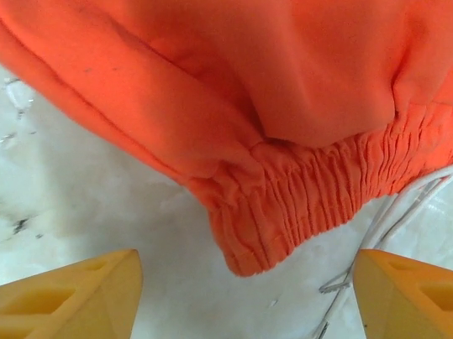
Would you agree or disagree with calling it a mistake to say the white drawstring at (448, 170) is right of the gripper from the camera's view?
disagree
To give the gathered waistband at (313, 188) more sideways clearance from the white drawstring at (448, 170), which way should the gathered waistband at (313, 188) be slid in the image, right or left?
left
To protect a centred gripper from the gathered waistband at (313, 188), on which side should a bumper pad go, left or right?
right
